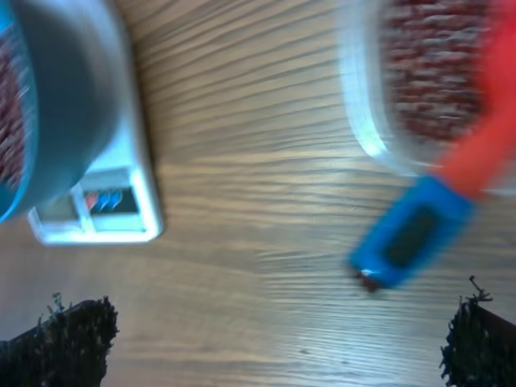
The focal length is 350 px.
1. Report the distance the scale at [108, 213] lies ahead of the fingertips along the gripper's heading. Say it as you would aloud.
seven inches
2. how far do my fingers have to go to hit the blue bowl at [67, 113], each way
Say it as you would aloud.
left by five inches, up by one inch, forward by six inches
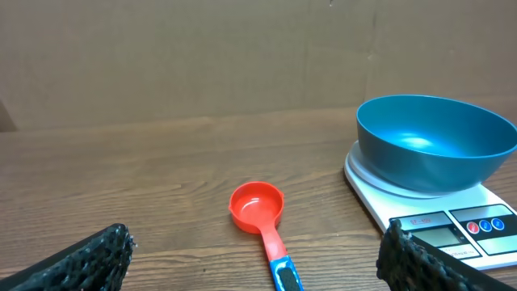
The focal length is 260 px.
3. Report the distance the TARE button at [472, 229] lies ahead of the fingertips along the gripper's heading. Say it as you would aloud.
five inches
